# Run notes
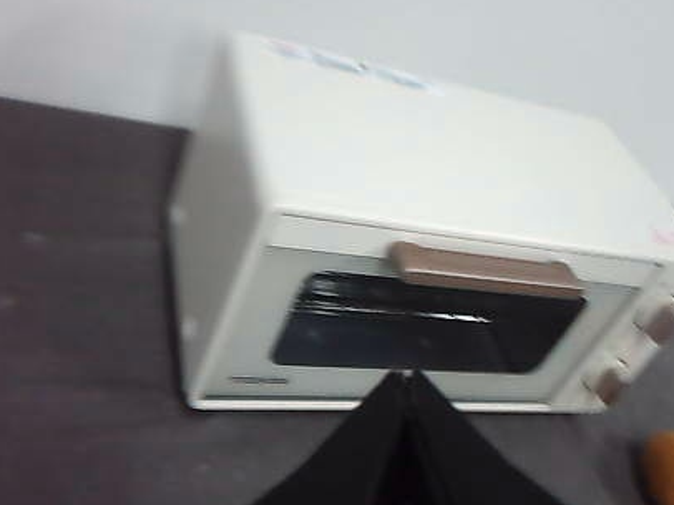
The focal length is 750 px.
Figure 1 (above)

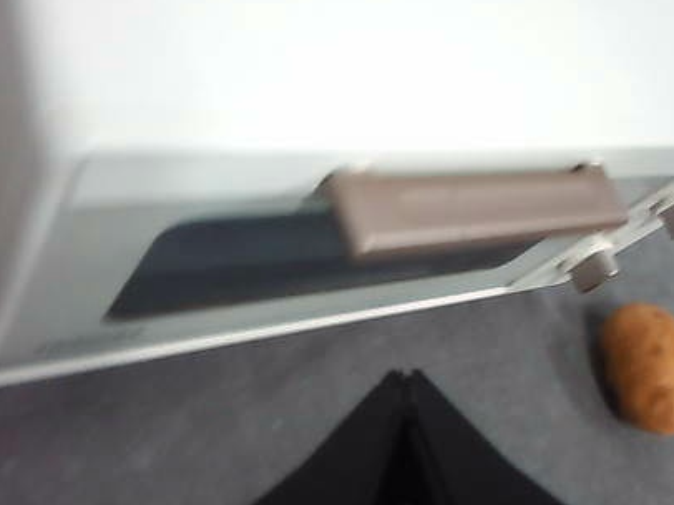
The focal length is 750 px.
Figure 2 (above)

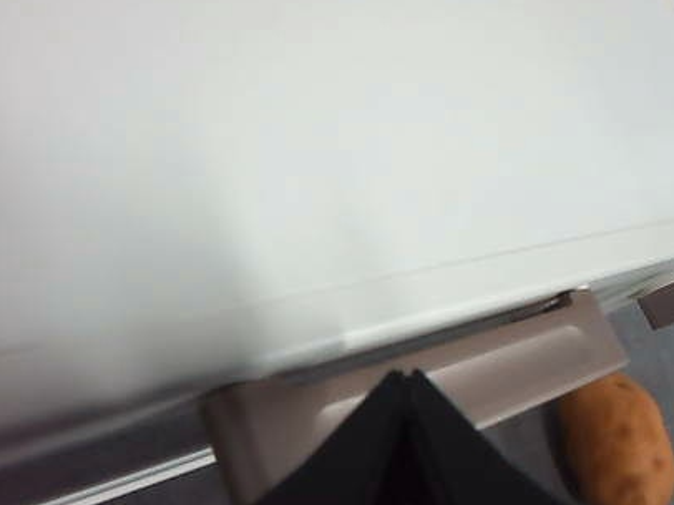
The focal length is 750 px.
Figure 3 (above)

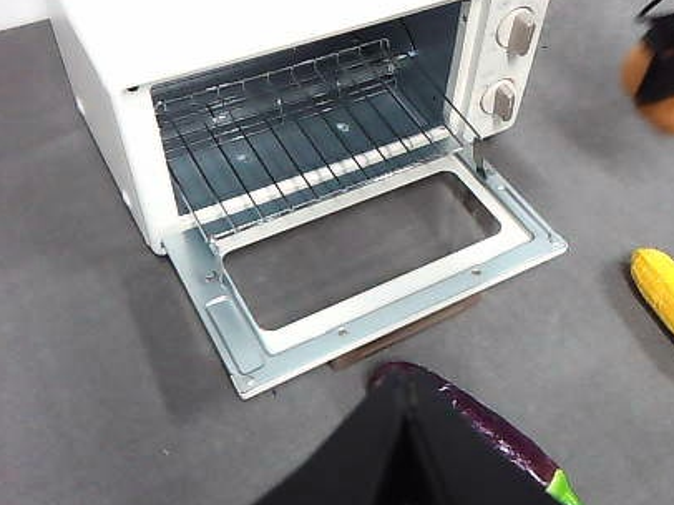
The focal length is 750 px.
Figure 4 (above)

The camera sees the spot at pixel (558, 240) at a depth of 61 cm.
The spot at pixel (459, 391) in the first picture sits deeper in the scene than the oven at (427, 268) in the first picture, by 15 cm.
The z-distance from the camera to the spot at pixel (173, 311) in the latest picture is 62 cm.
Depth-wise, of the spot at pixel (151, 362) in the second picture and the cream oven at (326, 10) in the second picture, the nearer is the cream oven at (326, 10) in the second picture.
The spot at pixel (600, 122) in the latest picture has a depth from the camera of 76 cm.
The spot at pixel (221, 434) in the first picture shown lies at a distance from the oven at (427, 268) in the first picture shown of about 20 cm.
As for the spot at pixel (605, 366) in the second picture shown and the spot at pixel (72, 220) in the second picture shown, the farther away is the spot at pixel (605, 366) in the second picture shown.
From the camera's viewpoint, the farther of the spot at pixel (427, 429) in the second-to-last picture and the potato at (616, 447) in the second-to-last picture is the potato at (616, 447) in the second-to-last picture.
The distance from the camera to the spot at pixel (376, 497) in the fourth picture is 9 cm.
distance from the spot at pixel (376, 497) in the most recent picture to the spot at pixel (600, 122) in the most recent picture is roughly 74 cm
